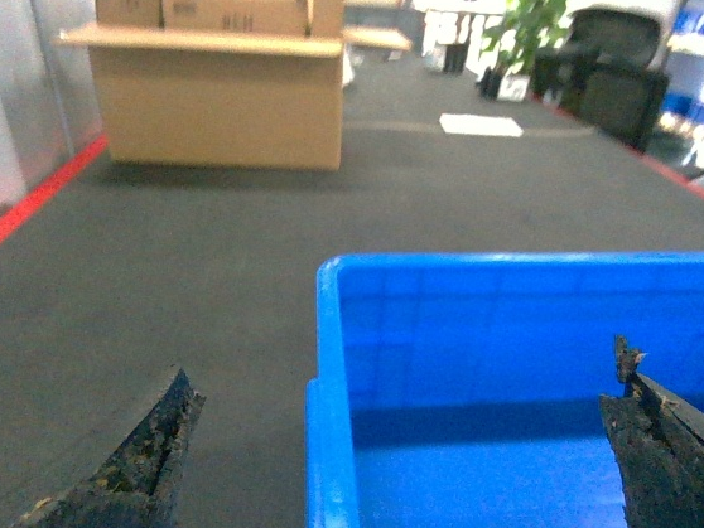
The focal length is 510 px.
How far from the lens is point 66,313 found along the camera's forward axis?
0.609 m

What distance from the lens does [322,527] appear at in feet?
0.674

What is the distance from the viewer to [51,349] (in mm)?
550

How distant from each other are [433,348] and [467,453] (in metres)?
0.097

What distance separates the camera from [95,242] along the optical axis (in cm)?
76.2

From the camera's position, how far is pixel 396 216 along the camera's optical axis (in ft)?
2.946

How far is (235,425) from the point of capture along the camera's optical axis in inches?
18.24

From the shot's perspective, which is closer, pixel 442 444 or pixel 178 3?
pixel 442 444

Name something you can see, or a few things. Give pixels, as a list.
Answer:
- plant (531, 14)

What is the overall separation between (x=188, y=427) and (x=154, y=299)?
59.0 centimetres

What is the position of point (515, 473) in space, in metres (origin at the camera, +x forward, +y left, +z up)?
(0.418, -0.137, -0.177)

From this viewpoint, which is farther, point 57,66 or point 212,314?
point 57,66

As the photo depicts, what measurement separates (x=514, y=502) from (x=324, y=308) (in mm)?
230

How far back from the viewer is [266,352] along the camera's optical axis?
1.838 feet

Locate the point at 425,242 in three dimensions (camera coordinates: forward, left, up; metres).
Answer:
(0.816, -0.119, 0.034)

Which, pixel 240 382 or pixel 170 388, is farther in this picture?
pixel 240 382

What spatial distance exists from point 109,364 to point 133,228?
327 mm

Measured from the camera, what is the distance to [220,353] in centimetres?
55.6
